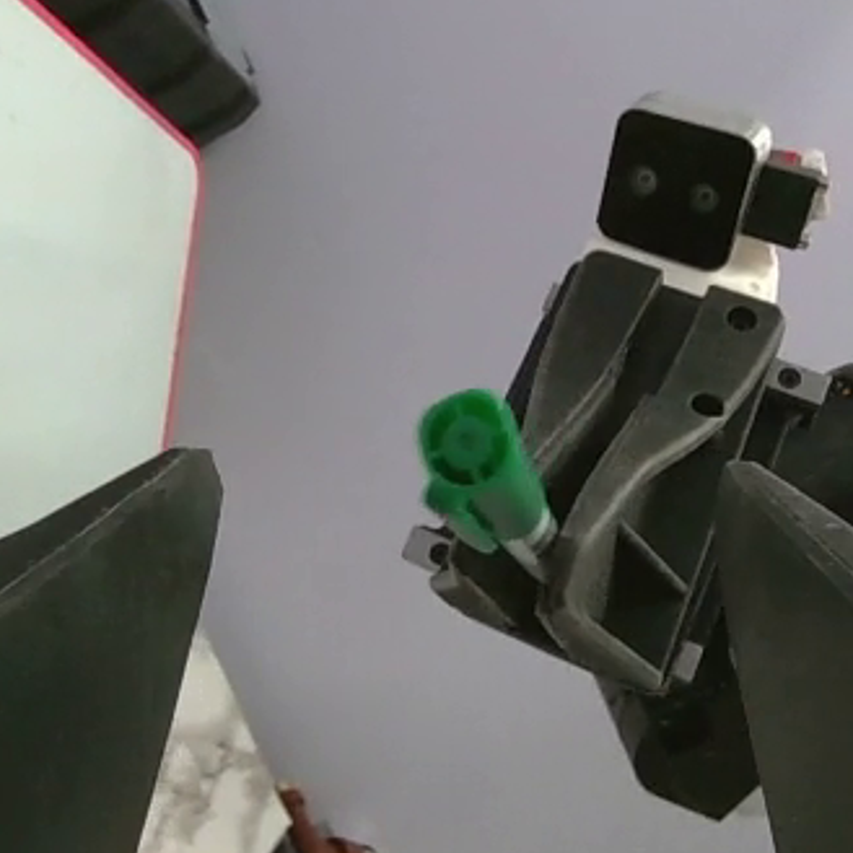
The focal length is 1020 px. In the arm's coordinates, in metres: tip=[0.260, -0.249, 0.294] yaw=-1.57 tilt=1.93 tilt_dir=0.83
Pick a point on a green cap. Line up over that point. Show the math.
Green cap: pixel (486, 491)
Going straight down, the gripper lands at: (453, 487)
Offset right in the picture ≈ 0.002 m
Offset up in the picture ≈ -0.001 m
Picture right, in the arm's axes = (cos(yaw), sin(yaw)) = (cos(-1.57), sin(-1.57)) = (0.001, -1.000)
Picture up, in the arm's axes = (-sin(yaw), cos(yaw)) = (1.000, 0.001)
Move = offset right × picture right + offset up × picture up = 0.002 × (0.001, -1.000) + (-0.001) × (1.000, 0.001) = (-0.001, -0.002) m
Target = tip + move = (0.260, -0.249) + (-0.001, -0.002) = (0.259, -0.251) m
Length of the move = √((-0.001)² + (-0.002)²) = 0.002 m
Lined up to begin with (within 0.02 m)? 0.002 < 0.02, so yes
